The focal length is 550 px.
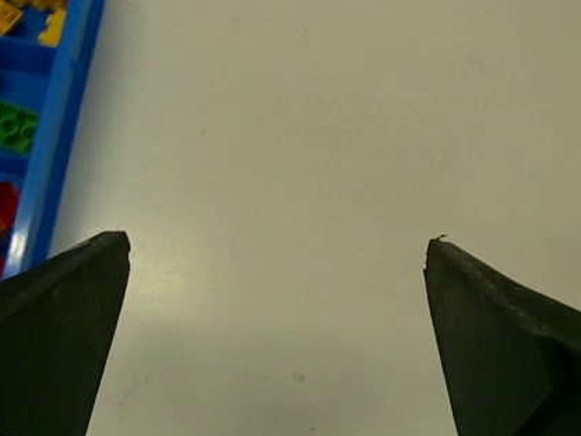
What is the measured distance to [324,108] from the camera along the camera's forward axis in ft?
1.585

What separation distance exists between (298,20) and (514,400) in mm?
456

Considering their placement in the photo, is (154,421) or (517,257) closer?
(154,421)

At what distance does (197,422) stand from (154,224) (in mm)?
153

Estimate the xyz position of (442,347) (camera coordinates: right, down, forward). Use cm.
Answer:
(3.7, 3.1, 13.3)

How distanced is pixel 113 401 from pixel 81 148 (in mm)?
193

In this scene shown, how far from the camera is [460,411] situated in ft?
0.391

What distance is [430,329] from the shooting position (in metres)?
0.469

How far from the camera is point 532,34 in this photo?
548 millimetres

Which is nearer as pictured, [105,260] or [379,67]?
[105,260]

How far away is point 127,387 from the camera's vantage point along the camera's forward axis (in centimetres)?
41.0

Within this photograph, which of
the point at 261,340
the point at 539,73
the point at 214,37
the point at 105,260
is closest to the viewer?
the point at 105,260

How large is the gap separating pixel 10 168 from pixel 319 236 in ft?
0.789

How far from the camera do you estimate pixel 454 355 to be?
0.402 feet

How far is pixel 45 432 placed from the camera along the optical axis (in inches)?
4.13

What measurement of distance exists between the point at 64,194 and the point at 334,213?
216 mm

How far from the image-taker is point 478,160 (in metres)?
0.508

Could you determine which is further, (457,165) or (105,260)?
(457,165)

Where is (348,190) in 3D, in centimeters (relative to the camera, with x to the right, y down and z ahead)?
(5.0, -2.4, 47.5)

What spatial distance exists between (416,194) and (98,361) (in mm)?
394

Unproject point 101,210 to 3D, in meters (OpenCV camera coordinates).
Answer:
(-0.147, -0.006, 0.427)

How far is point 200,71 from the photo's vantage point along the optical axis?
0.464 metres

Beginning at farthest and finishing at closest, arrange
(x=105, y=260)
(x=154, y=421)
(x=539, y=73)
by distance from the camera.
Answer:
(x=539, y=73)
(x=154, y=421)
(x=105, y=260)
